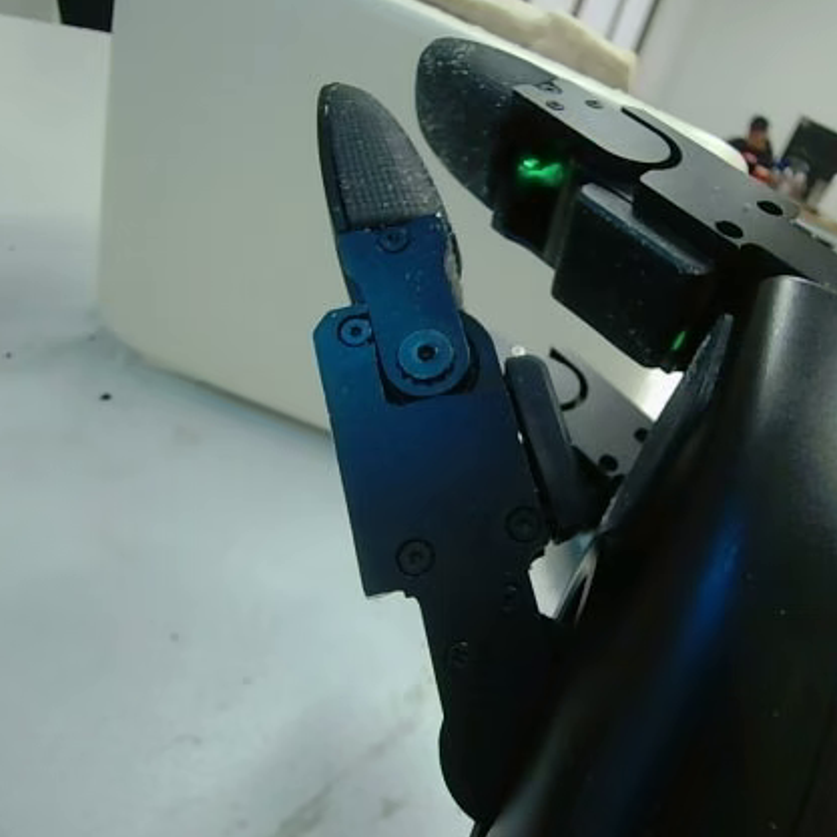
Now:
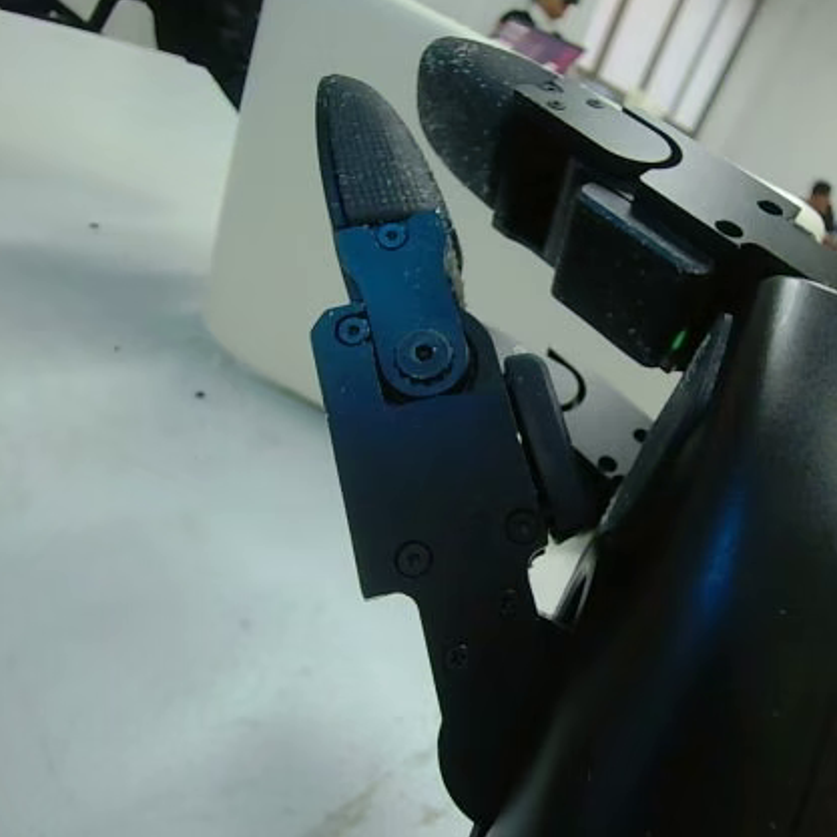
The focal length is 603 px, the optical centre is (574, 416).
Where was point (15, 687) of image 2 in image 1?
out of view
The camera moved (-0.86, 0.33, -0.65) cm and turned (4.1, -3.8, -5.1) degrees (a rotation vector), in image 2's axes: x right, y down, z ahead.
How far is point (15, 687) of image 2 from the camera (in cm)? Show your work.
Same point in image 1: out of view, so can't triangulate
Depth ≈ 14.0 cm
